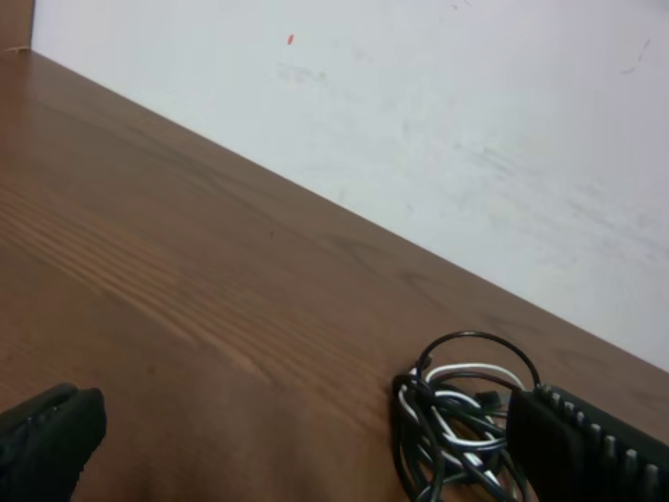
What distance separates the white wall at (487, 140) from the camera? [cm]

53.3 cm

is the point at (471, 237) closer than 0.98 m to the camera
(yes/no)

yes

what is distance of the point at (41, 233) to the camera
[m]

0.330 m

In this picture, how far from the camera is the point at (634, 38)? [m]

0.470 m

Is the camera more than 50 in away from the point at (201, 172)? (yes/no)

no

